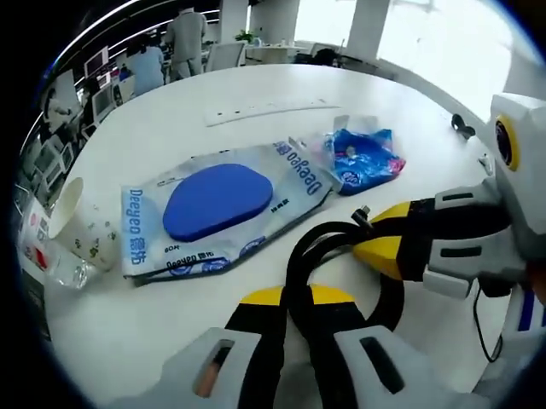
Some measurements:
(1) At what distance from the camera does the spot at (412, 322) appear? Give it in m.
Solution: ~0.112 meters
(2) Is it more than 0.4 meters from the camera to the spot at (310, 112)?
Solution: no
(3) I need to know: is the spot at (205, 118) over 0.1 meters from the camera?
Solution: yes
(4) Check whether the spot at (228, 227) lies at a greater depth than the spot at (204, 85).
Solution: no
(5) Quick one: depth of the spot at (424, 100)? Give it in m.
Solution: ~0.787 meters
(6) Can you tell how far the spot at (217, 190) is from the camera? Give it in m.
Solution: ~0.162 meters
